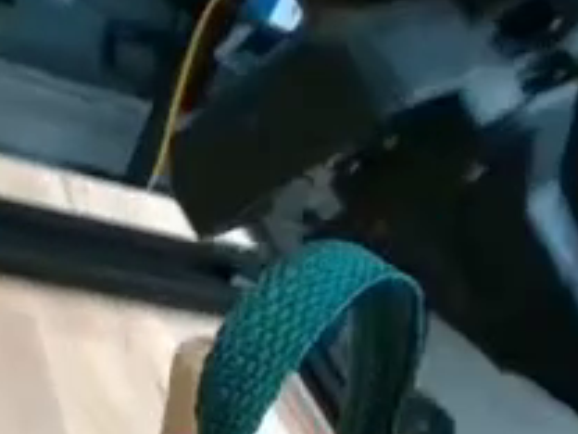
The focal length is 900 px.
### If you measured from the camera, would point [284, 93] or point [6, 365] be closer? Tell me briefly.
That would be point [284, 93].

### the depth at point [479, 162]? Tell me briefly.
Around 19.5 centimetres.

### Distance between point [479, 162] and point [515, 45] please
Tell me briefly.
Looks like 3.9 centimetres.

### At what distance from the camera does point [493, 109] appear? Tell me briefly.
Somewhere near 19.5 centimetres.

### How far into the scene is point [193, 151], counting from the camera? Tell me briefly.
Around 17.4 centimetres.

### distance camera point [509, 190]
Tell me briefly.
I'd say 19.8 centimetres.

### How far does the camera sit from point [515, 45]? Tell me briefly.
That's 22.0 centimetres.

